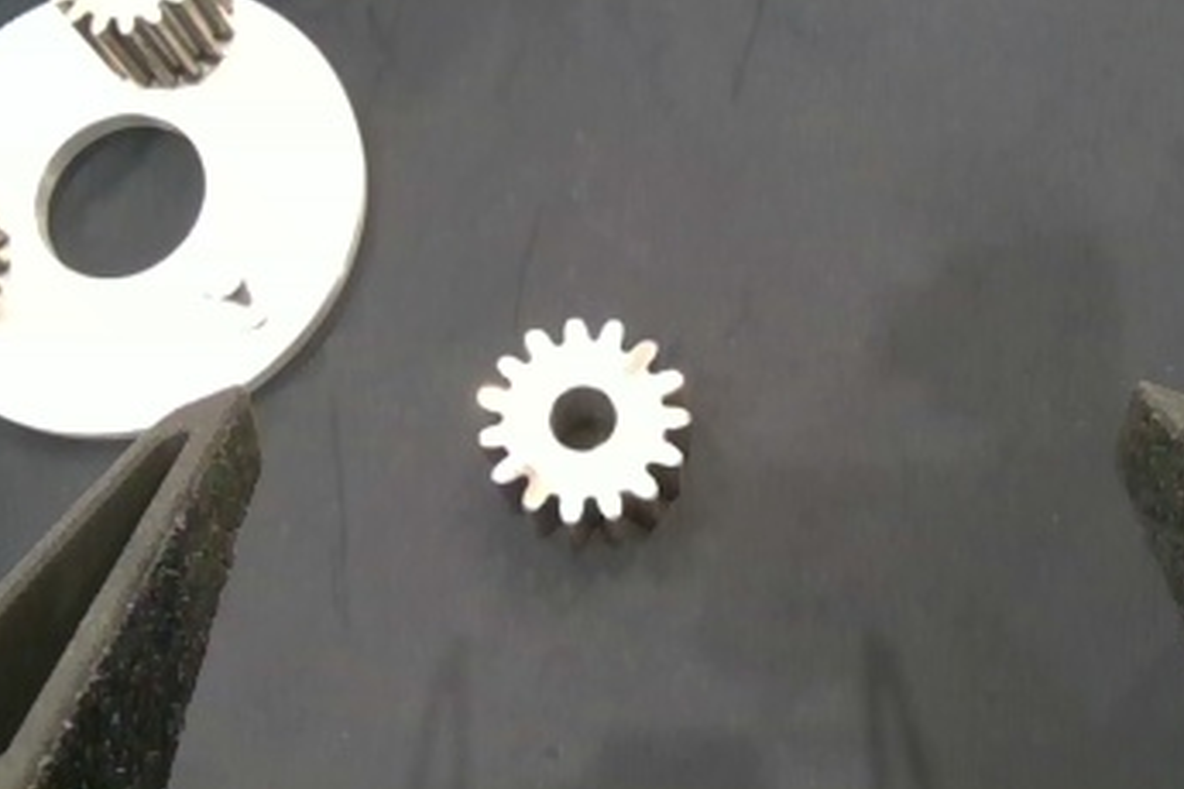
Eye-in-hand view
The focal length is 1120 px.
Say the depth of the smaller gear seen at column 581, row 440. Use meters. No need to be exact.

It's roughly 0.28m from the lens.

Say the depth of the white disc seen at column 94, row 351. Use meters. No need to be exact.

It's roughly 0.31m from the lens.

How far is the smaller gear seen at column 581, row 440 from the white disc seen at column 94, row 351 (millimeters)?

139mm

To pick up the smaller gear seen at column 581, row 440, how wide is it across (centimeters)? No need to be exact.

Maybe 5cm.

